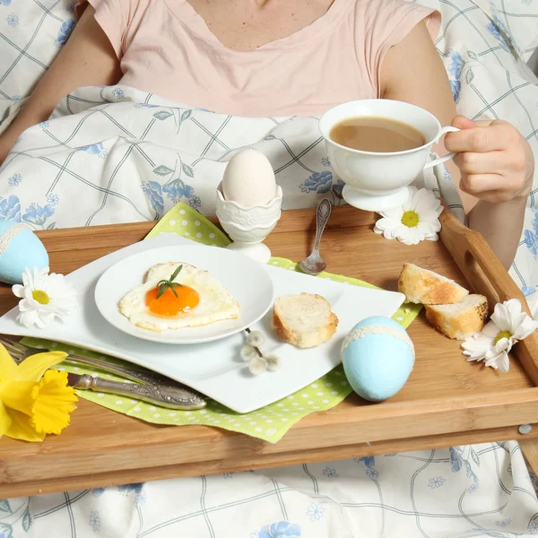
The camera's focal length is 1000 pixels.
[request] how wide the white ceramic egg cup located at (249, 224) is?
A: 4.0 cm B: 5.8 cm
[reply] B
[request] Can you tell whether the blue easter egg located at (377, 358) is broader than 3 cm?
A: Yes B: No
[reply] A
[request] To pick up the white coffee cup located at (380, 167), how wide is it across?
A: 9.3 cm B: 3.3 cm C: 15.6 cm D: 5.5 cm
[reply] A
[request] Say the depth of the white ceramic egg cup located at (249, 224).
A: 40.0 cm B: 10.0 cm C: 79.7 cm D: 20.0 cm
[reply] C
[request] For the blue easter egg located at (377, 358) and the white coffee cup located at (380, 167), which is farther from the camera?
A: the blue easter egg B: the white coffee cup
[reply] B
